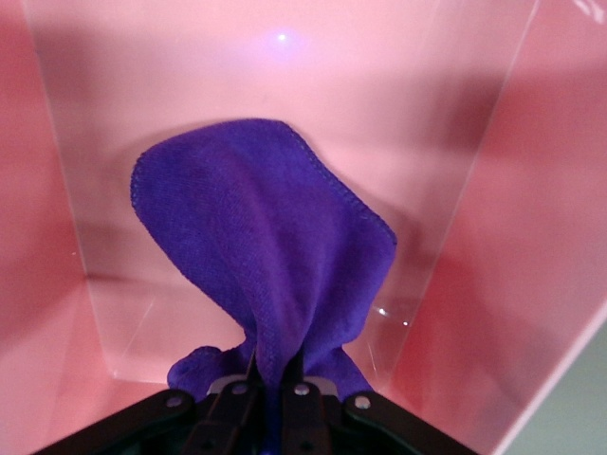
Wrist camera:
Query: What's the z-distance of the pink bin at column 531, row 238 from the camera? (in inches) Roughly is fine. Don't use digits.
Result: six inches
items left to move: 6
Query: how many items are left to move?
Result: 6 items
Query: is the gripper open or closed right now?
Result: closed on something
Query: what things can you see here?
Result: a purple cloth, a pink bin and a black gripper.
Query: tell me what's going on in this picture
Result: a black gripper is pinching a purple cloth inside a pink bin.
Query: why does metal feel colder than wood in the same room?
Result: metal carries heat away from your skin faster than wood does.
